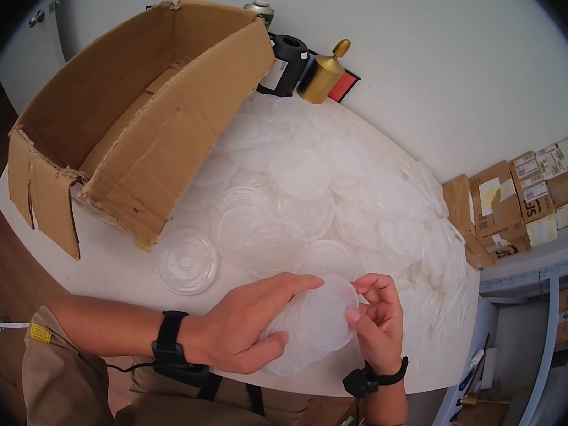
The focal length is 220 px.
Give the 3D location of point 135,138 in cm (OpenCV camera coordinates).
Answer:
(-11.0, -5.6, 12.8)

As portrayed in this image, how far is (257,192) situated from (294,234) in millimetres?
74

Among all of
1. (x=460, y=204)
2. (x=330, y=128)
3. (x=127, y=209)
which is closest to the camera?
(x=127, y=209)

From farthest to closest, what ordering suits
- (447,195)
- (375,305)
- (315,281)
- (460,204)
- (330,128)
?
(447,195) → (460,204) → (330,128) → (375,305) → (315,281)

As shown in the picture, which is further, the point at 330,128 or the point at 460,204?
the point at 460,204

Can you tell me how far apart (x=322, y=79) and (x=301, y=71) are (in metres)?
0.047

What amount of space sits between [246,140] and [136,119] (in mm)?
177

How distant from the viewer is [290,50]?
0.318 metres

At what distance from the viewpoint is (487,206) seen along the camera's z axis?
39.1cm

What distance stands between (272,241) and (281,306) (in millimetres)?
105

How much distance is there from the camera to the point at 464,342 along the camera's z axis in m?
0.416

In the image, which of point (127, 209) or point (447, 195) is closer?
point (127, 209)

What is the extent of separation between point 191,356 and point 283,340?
98mm

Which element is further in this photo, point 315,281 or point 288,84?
point 288,84

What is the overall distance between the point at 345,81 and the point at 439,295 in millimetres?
530

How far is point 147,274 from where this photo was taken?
238 mm

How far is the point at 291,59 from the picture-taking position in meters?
0.327

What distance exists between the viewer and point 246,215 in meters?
0.287

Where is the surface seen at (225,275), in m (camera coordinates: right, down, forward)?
(-0.078, 0.082, 0.274)

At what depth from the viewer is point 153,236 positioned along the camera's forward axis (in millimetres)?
168

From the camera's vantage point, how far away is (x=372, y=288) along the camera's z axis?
0.253 metres

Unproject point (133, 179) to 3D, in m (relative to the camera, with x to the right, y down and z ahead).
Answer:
(-0.115, -0.027, 0.138)

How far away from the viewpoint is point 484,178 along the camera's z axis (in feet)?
1.441
